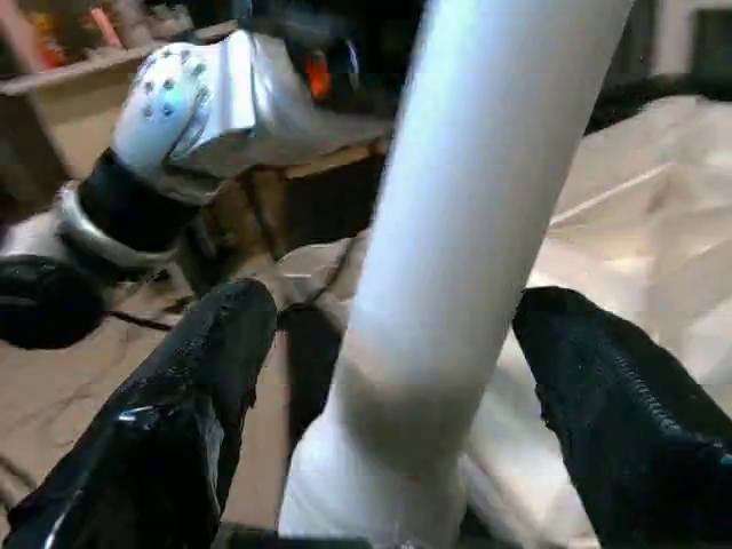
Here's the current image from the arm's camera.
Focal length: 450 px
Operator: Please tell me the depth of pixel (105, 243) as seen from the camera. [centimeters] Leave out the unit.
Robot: 26.7
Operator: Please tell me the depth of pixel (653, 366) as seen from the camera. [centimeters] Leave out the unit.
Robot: 7.1
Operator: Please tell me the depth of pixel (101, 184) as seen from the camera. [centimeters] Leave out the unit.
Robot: 26.0
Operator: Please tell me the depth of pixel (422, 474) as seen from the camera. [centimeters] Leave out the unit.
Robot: 10.1
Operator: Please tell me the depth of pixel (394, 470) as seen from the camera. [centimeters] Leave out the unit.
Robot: 10.0
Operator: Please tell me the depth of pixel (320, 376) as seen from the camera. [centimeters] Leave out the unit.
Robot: 36.5
